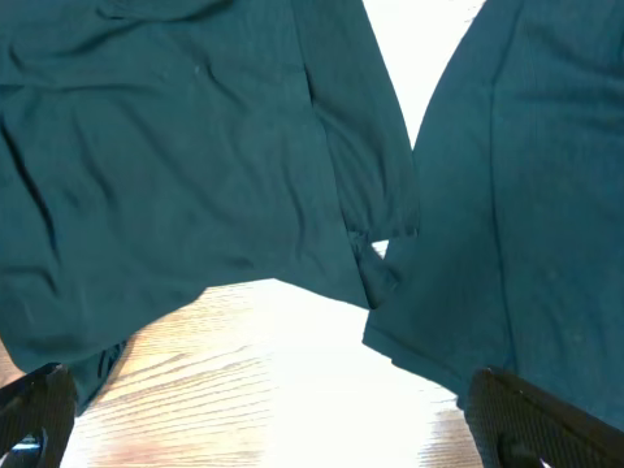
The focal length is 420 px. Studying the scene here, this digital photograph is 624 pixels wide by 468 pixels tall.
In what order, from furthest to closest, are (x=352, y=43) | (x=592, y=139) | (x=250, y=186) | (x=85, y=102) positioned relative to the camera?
(x=85, y=102) > (x=250, y=186) > (x=352, y=43) > (x=592, y=139)

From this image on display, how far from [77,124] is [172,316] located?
22.3cm

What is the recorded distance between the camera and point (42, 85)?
404mm

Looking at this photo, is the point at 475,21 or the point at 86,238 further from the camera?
the point at 86,238

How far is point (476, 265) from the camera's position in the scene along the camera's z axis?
34.9 cm

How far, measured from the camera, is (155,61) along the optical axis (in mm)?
382

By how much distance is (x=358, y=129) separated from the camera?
1.168ft

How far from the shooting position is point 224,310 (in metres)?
0.408

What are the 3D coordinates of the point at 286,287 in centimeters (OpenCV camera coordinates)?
(-2.4, 5.0, 39.1)

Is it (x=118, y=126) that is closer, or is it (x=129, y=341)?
(x=118, y=126)

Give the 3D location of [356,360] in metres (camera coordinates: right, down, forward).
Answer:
(0.039, 0.114, 0.385)

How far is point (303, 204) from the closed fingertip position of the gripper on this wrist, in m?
0.283

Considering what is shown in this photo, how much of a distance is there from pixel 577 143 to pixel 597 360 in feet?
0.535

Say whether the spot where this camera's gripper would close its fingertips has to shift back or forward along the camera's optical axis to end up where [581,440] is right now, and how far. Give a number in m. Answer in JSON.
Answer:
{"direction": "back", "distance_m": 0.028}

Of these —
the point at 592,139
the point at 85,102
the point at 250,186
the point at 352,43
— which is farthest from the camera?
the point at 85,102

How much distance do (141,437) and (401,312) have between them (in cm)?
32.0

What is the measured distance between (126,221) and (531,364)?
38.1 cm

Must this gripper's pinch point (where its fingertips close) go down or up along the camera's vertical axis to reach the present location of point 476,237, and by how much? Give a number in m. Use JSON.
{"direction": "up", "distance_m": 0.032}

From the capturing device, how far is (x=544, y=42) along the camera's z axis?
0.317 m

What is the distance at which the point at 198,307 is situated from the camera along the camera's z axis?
414mm

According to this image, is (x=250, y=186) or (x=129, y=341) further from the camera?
(x=129, y=341)

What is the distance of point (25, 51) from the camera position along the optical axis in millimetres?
402

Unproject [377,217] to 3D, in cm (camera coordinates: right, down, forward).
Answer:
(5.4, -1.4, 36.4)

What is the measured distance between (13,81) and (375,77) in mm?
365

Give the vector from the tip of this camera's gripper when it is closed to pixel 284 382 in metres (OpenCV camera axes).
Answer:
(-0.018, 0.108, 0.309)

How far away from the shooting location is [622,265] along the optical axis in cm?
32.3

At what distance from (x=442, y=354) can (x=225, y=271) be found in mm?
202
